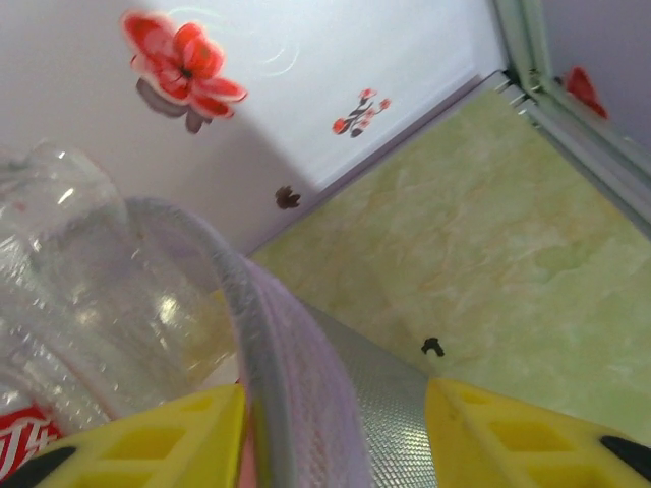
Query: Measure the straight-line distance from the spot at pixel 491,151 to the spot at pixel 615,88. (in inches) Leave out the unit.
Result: 4
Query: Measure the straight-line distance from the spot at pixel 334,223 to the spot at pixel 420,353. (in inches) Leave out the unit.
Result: 8
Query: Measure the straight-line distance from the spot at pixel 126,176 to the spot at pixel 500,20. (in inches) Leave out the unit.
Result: 17
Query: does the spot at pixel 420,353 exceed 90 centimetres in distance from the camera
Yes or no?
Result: no
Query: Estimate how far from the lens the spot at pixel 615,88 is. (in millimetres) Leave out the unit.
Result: 350
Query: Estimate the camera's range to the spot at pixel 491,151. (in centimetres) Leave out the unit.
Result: 40
